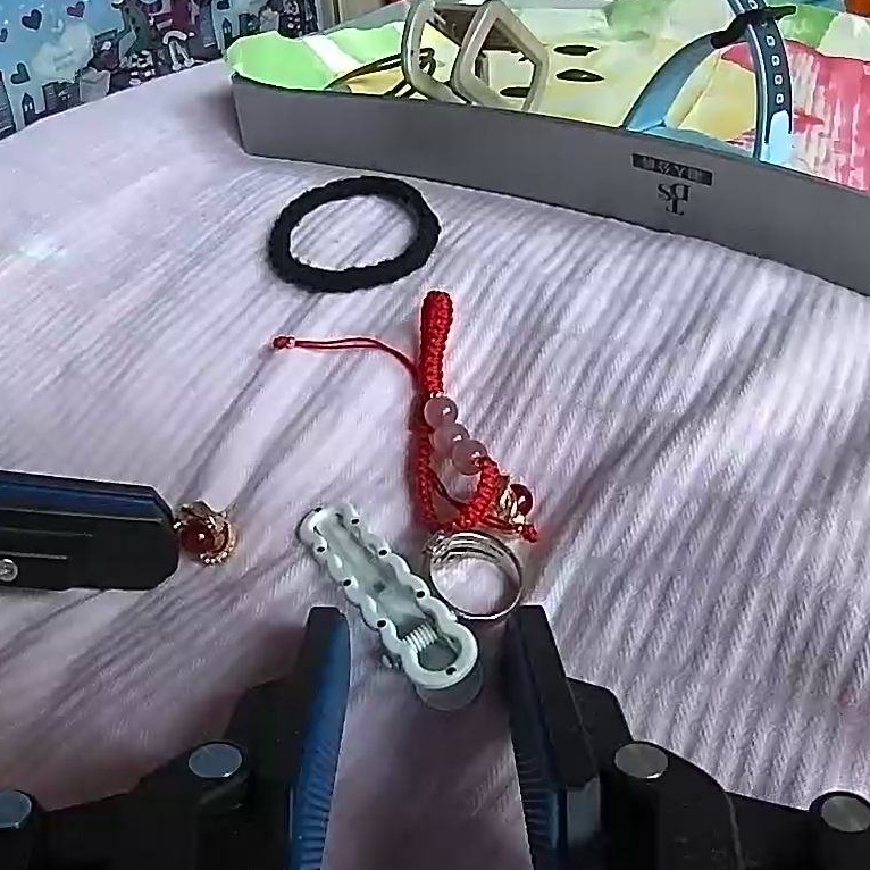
Give me the range from the camera to the red stone at pixel (203, 535). Use centimetres.
Answer: 13.5 centimeters
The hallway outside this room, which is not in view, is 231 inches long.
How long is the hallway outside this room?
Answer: The hallway is 231 inches long.
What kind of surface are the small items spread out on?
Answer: A pale pinkish-purple ribbed fabric
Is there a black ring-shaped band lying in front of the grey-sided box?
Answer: Yes, a black ring-shaped band is lying there.
how wide would u say the white plastic hair clip at pixel (383, 590) is
Use centimetres.
Answer: 1.3 centimeters
Work out how far the white plastic hair clip at pixel (383, 590) is from the red stone at pixel (203, 535). Use centimetres.
Answer: 3.8 centimeters
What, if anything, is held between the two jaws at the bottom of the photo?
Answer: The jaws are open and don't appear to be gripping anything.
